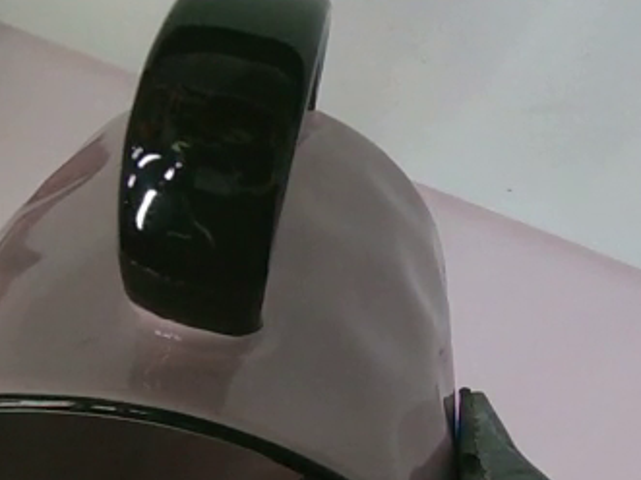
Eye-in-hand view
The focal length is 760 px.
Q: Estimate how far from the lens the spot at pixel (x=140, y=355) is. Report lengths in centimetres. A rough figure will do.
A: Roughly 9 cm from the viewpoint.
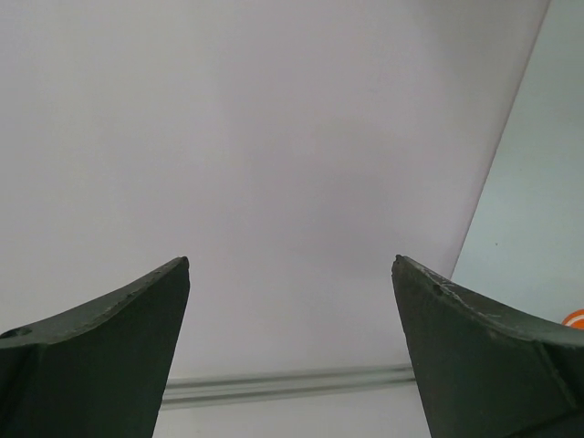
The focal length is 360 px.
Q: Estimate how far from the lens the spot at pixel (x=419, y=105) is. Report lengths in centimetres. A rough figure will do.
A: Roughly 53 cm from the viewpoint.
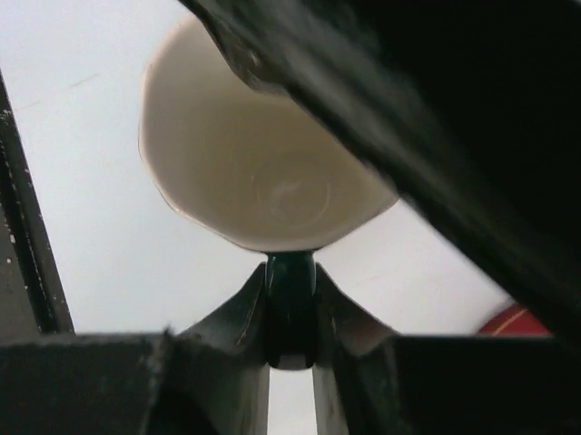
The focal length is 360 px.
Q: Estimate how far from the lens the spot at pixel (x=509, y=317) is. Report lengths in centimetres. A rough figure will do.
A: Roughly 45 cm from the viewpoint.
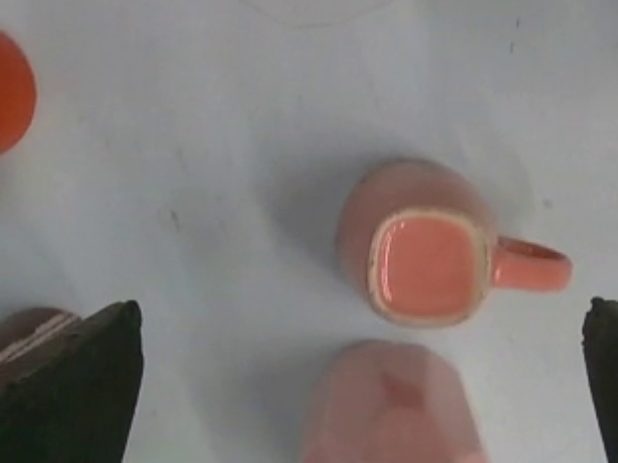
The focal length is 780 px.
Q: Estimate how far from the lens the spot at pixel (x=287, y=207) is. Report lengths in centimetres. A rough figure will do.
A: Roughly 36 cm from the viewpoint.
